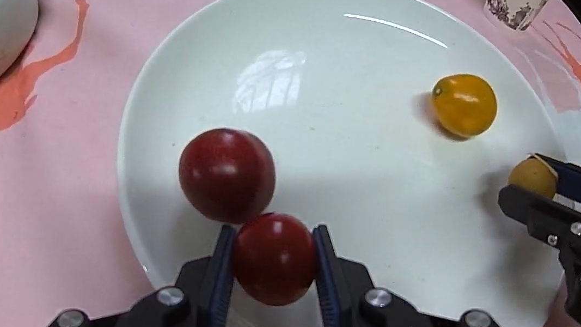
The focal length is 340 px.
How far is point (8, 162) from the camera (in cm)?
15.3
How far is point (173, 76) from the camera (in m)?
0.17
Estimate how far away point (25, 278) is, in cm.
12.4
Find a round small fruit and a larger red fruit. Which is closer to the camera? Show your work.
Round small fruit: pixel (464, 101), depth: about 16.4 cm
Larger red fruit: pixel (225, 167), depth: about 12.5 cm
Comparison: 12.5 < 16.4
Closer: larger red fruit
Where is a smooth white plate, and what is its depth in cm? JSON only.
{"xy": [328, 68], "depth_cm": 20.3}
